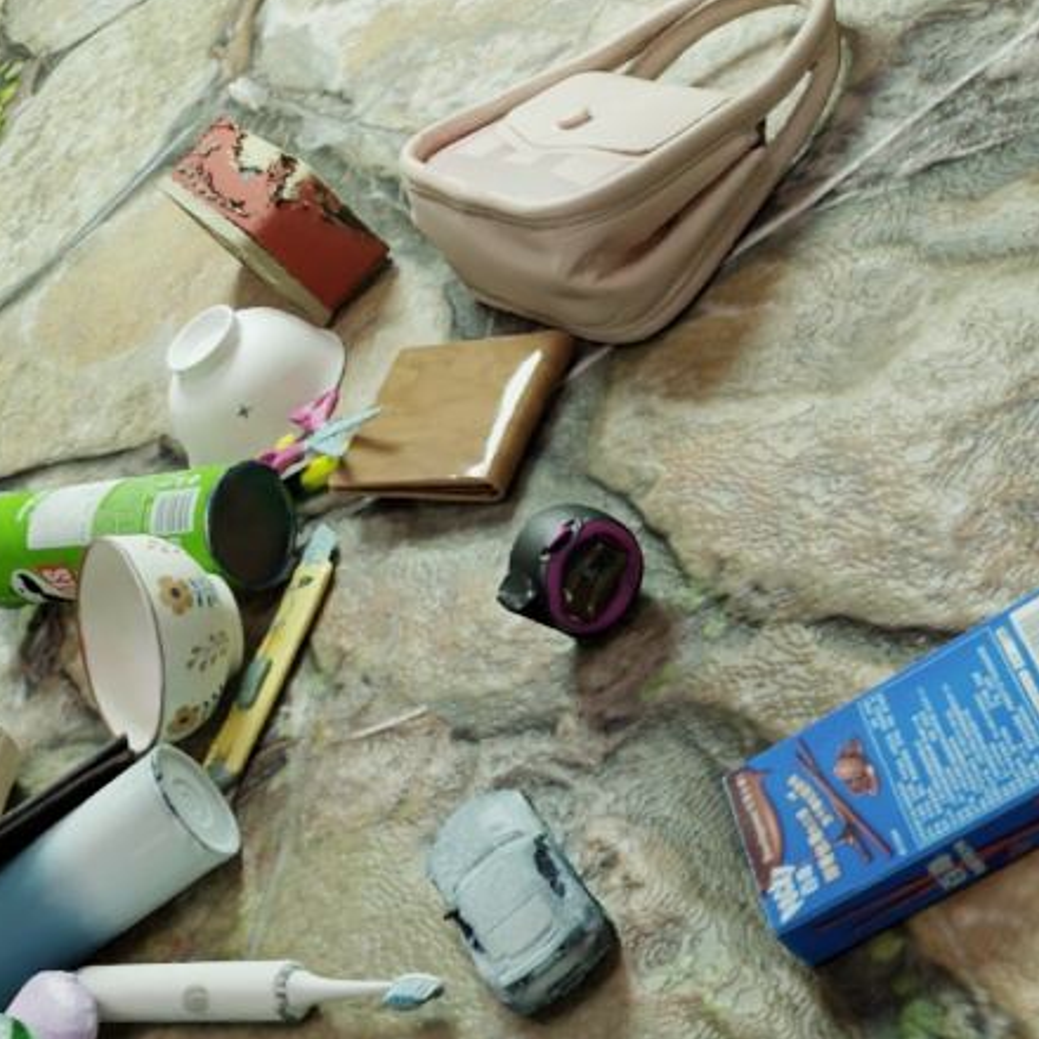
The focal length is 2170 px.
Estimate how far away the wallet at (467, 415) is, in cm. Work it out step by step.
Edges: (332, 489), (572, 337)
Real size parallel to the image plane: about 14.7 cm
Size in the image = sqrt((572 - 332)^2 + (489 - 337)^2) = 284 px
Depth = focal length * real size / size in the image = 2170 * 14.7 / 284 = 112.3 cm
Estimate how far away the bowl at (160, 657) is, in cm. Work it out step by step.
Edges: (143, 534), (143, 751)
Real size parallel to the image plane: about 11.2 cm
Size in the image = 751 - 534 = 217 px
Depth = focal length * real size / size in the image = 2170 * 11.2 / 217 = 112.0 cm
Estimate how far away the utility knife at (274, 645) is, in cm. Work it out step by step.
Edges: (336, 534), (214, 783)
Real size parallel to the image plane: about 14.2 cm
Size in the image = sqrt((336 - 214)^2 + (783 - 534)^2) = 277 px
Depth = focal length * real size / size in the image = 2170 * 14.2 / 277 = 111.2 cm
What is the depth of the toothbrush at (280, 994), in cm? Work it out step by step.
Edges: (89, 994), (443, 987)
Real size parallel to the image plane: about 15.5 cm
Size in the image = sqrt((443 - 89)^2 + (994 - 987)^2) = 354 px
Depth = focal length * real size / size in the image = 2170 * 15.5 / 354 = 95.0 cm
